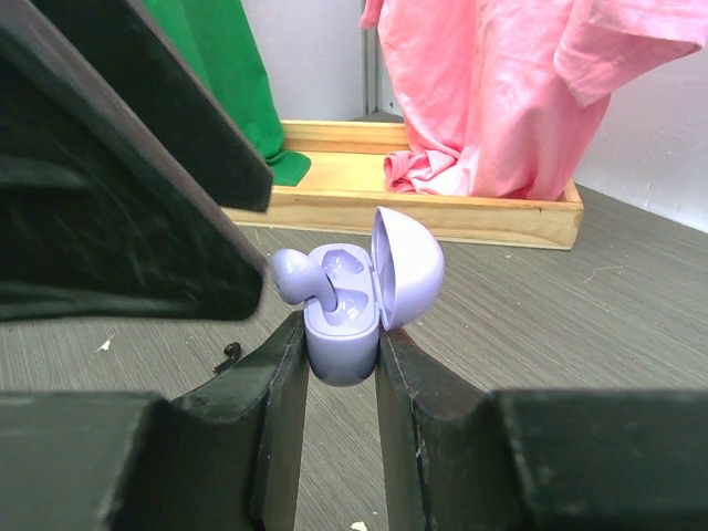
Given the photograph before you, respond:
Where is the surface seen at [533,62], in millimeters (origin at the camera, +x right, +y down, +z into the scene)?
(166, -186, 385)

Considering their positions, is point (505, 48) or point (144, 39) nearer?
point (144, 39)

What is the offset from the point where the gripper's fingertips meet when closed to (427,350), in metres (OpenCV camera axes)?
(0.071, 0.051, 0.226)

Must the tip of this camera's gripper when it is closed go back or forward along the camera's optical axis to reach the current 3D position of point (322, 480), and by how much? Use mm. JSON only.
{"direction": "forward", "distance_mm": 141}

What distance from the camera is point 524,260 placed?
46.9cm

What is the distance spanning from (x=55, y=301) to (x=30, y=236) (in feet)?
0.04

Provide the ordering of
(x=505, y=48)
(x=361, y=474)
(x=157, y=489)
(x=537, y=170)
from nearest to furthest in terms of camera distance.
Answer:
(x=157, y=489) → (x=361, y=474) → (x=505, y=48) → (x=537, y=170)

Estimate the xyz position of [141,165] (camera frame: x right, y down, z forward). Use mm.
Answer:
(-32, -16, 66)

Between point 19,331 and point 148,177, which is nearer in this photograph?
point 148,177

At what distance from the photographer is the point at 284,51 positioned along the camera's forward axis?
755mm

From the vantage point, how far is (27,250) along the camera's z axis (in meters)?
0.07

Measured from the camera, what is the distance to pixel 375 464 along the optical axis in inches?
11.73

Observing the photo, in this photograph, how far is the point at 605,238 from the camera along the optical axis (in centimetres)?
49.4

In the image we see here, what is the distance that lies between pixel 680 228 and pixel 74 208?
616mm

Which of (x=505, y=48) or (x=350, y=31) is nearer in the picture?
(x=505, y=48)

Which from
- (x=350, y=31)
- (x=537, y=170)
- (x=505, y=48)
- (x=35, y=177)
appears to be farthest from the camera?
(x=350, y=31)

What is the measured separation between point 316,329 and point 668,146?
59.0cm

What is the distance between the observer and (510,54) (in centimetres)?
39.9

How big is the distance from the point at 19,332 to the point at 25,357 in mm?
42

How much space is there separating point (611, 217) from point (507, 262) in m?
0.17

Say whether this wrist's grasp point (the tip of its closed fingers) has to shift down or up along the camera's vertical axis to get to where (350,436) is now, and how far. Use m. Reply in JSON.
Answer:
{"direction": "down", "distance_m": 0.102}

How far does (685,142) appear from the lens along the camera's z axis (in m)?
0.50

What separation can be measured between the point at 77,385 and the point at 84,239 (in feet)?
1.17

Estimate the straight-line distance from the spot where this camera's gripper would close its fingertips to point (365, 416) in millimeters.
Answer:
201

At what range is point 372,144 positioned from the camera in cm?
67.9

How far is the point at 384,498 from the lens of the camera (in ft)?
0.92

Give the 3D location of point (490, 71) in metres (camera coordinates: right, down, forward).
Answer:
(0.140, -0.196, 0.424)
